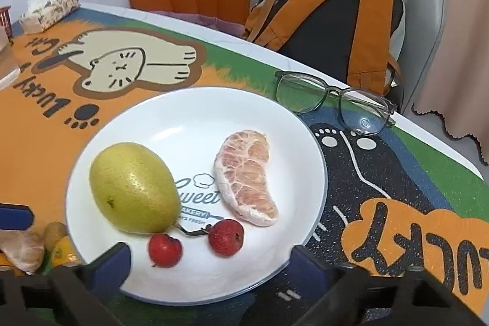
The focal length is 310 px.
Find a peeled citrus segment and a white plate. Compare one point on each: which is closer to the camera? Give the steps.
Peeled citrus segment: at (242, 158), depth ≈ 25.6 cm
White plate: at (183, 125), depth ≈ 29.8 cm
Depths: 25.6 < 29.8
Closer to the camera: peeled citrus segment
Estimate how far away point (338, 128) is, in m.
0.30
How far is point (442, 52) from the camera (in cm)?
100.1
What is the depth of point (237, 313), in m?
0.20
